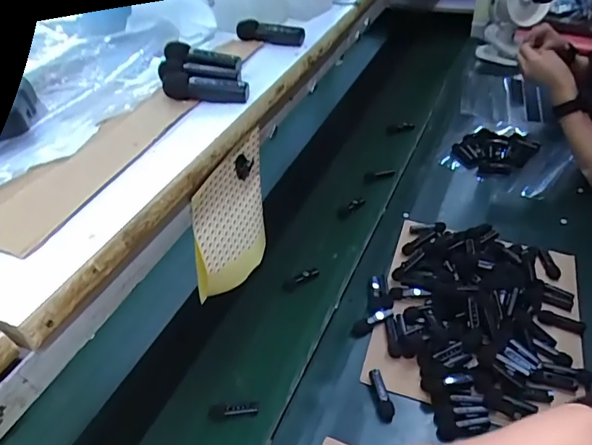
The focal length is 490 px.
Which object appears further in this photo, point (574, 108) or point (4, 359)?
point (574, 108)

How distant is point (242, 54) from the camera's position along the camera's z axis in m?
0.452

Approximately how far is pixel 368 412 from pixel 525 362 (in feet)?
0.727

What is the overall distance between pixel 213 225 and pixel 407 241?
1.859 feet

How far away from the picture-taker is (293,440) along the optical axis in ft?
2.088

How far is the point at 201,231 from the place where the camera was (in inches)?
13.81

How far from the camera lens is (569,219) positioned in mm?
891

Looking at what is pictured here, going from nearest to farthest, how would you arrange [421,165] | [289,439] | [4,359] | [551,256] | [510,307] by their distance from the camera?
[4,359]
[289,439]
[510,307]
[551,256]
[421,165]

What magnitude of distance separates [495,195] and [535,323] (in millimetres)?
332

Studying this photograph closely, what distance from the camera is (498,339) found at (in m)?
0.680

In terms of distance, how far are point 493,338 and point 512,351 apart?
0.030m

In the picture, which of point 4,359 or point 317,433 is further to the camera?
point 317,433

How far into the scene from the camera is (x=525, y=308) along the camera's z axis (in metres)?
0.731

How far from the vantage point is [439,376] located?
65.4cm

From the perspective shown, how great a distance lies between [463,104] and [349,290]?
1.852ft

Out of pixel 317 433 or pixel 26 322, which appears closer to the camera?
pixel 26 322

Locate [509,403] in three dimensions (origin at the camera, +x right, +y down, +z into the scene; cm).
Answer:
(27.8, 23.5, 63.3)

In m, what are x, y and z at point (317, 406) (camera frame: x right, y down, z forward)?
(0.029, 0.249, 0.658)

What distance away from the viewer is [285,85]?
0.399 metres

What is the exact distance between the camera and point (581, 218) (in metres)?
0.901

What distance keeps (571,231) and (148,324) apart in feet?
2.472

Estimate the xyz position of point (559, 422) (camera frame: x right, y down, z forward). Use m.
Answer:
(0.159, 0.121, 0.293)

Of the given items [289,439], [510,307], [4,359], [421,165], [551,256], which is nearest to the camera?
[4,359]
